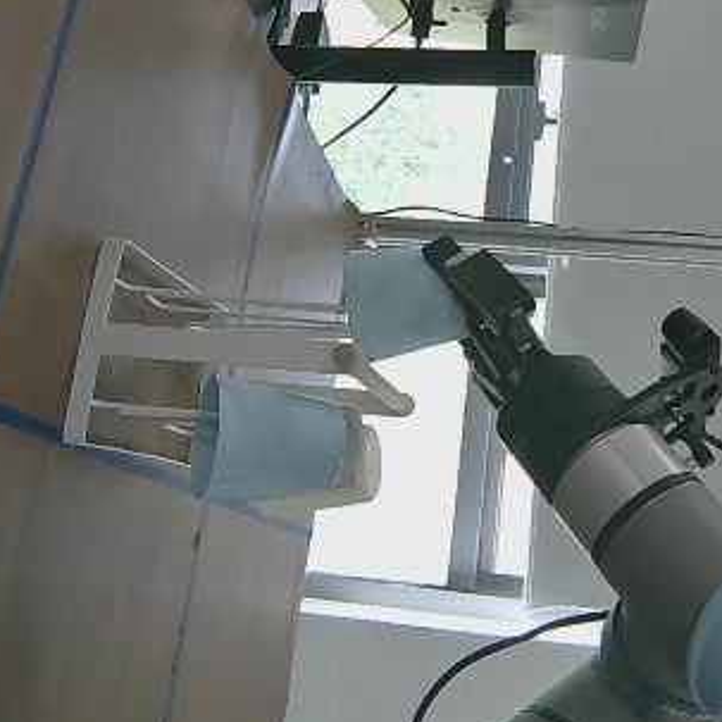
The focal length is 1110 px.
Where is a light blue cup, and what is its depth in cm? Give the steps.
Pixel: (272, 442)
Edge pixels: (194, 439), (356, 439)
Apparent size = 356 − 194 = 162 px
Physical size ≈ 10.1 cm
Depth = focal length × physical size / apparent size = 1110 × 10.1 / 162 = 69.2 cm
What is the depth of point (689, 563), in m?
0.49
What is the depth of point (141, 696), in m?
0.82
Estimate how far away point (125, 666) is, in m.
0.79
